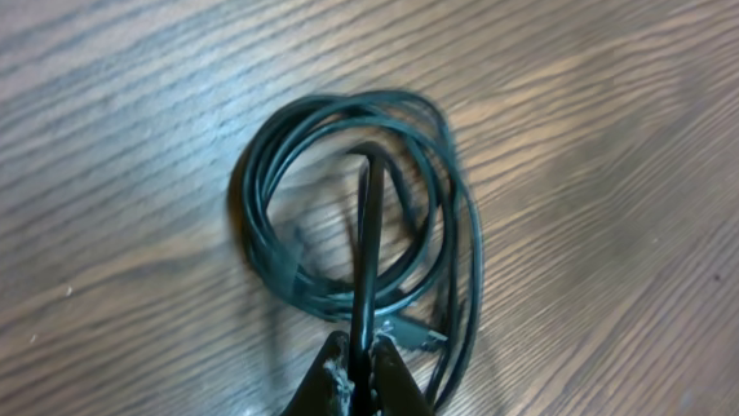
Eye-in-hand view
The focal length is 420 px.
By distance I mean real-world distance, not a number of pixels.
Measured point to point, the spot at [5, 211] and the spot at [525, 177] are 247 mm apart.
The z-distance from the camera to the spot at [525, 177] is 250 mm.
The distance from the camera to the spot at [5, 211] is 152 mm.
Between the spot at [445, 359] and the spot at [215, 261], the one lying at greater depth is the spot at [445, 359].
The distance between the lens and the spot at [711, 406] is 313 mm.
The front-to-back separation from the spot at [420, 151] back to the spot at [706, 100] is 105 mm.
